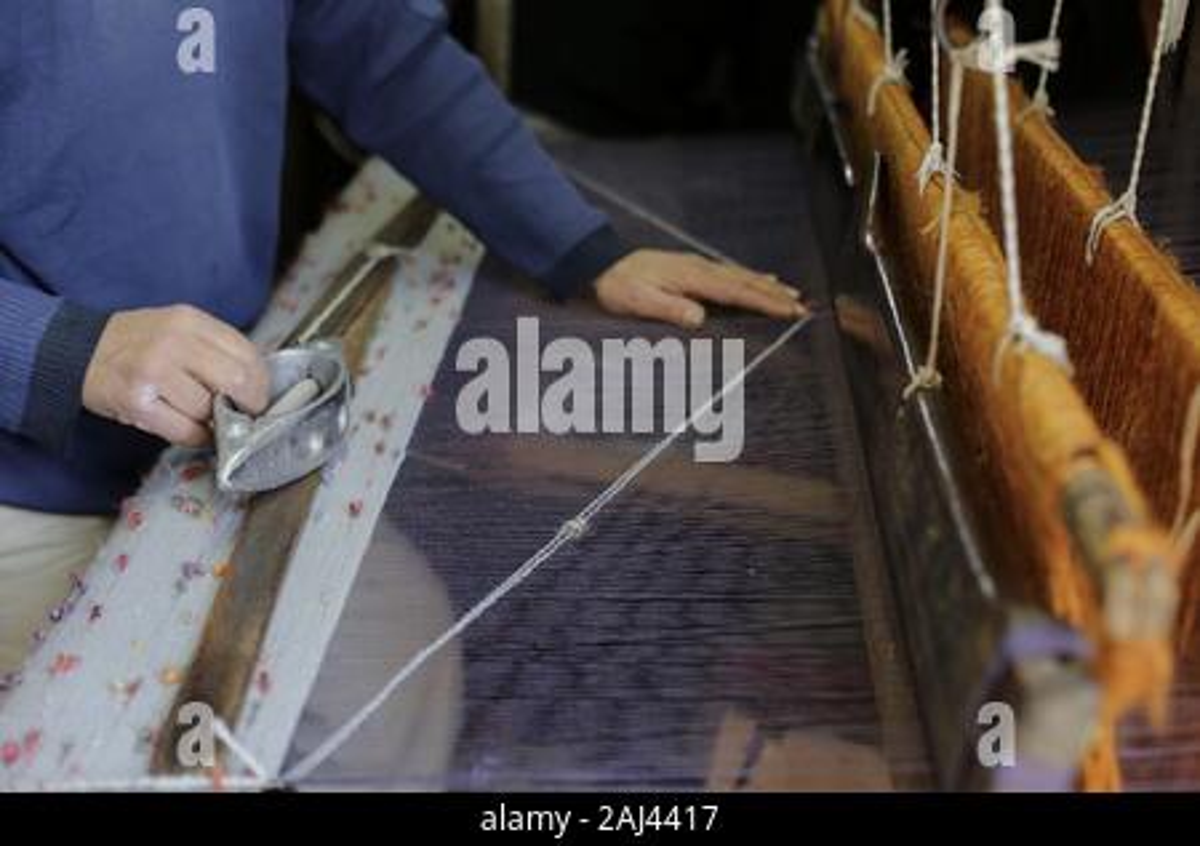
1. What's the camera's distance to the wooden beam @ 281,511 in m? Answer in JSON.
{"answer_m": 1.46}
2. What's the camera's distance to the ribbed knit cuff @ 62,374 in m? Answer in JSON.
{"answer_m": 1.48}
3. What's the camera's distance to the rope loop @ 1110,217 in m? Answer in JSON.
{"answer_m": 1.43}
